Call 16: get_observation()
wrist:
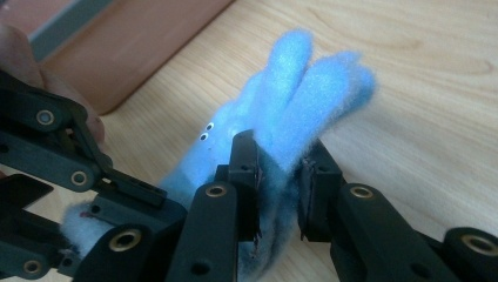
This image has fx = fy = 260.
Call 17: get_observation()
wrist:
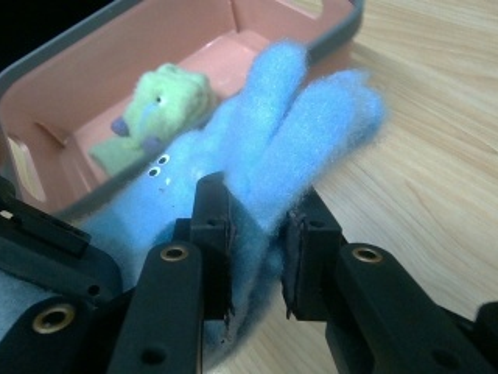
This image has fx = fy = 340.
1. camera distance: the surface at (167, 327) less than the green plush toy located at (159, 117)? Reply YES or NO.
YES
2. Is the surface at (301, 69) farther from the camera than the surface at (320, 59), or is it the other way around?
The surface at (320, 59) is deeper.
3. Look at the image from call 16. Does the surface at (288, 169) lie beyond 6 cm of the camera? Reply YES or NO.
YES
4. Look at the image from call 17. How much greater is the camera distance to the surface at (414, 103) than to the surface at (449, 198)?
About 4.7 cm.
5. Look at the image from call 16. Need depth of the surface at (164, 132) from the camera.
21.6 cm.
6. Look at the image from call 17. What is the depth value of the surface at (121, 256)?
I'd say 9.3 cm.
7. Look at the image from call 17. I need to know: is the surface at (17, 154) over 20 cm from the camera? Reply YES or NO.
YES
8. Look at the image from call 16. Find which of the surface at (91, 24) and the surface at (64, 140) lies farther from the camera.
That would be the surface at (91, 24).
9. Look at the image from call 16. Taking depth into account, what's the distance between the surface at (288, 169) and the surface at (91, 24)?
Around 19.9 cm.
